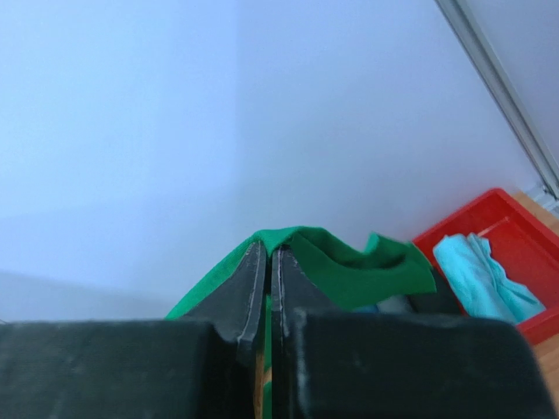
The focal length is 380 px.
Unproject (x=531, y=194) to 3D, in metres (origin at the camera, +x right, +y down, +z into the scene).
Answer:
(0.534, -0.033, 0.808)

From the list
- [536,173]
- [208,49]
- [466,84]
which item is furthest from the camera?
[536,173]

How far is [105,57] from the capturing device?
24.91 inches

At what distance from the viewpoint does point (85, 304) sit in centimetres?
90.3

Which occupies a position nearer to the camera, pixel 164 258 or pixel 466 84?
pixel 466 84

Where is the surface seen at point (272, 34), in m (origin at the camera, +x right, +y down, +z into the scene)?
(-0.013, -0.296, 0.630)

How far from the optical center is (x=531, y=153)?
0.761 metres

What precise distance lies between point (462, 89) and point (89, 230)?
31.64 inches

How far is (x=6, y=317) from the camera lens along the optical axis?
911 millimetres

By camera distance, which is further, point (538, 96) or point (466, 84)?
point (466, 84)

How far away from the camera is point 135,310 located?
92.3cm

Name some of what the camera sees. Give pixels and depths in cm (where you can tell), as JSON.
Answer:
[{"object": "red bin", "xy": [552, 262], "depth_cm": 66.6}, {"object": "green cloth", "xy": [337, 262]}]

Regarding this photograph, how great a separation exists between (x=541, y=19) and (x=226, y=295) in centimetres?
61.6

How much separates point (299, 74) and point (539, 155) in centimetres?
50.9

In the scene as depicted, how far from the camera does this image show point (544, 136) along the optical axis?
0.717 meters

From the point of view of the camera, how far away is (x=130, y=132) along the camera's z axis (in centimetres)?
70.1

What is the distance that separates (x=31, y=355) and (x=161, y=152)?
0.735 meters

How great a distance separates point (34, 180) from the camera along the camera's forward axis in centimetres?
73.7
